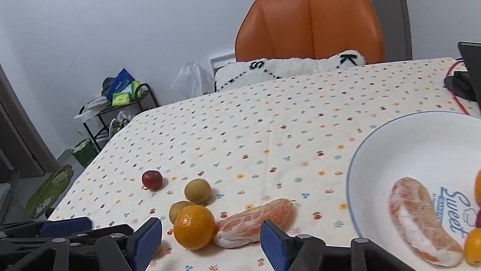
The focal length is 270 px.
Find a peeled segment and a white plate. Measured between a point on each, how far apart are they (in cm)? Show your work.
Peeled segment: pixel (239, 229), depth ≈ 20.4 cm
White plate: pixel (438, 148), depth ≈ 18.6 cm
Difference in the image plane ≈ 20.8 cm
Depth difference = 20.4 - 18.6 = 1.8 cm
Straight-line distance = sqrt(difference in the image plane^2 + depth difference^2) = sqrt(20.8^2 + 1.8^2) = 20.9 cm
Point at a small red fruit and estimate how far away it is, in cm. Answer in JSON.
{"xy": [152, 179], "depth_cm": 31.6}
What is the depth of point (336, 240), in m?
0.184
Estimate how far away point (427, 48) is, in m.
1.033
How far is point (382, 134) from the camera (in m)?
0.206
